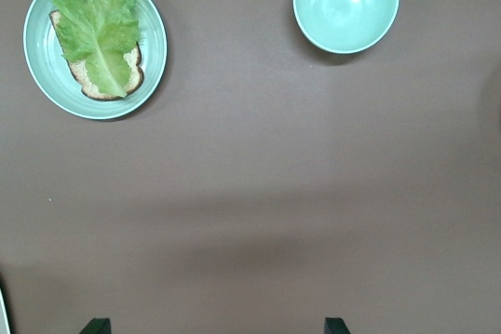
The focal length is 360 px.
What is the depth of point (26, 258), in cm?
58.2
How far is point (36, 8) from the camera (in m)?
0.499
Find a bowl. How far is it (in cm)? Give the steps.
Location: (345, 2)
Opposite edges: (293, 8), (398, 8)
Size in the image = 398 - 293 = 105 px
Actual size ~ 13.4 cm
Distance from the camera = focal length * actual size / size in the image = 360 * 13.4 / 105 = 45.9 cm
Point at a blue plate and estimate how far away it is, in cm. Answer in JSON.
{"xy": [47, 64], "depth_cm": 51.7}
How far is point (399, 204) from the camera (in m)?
0.556
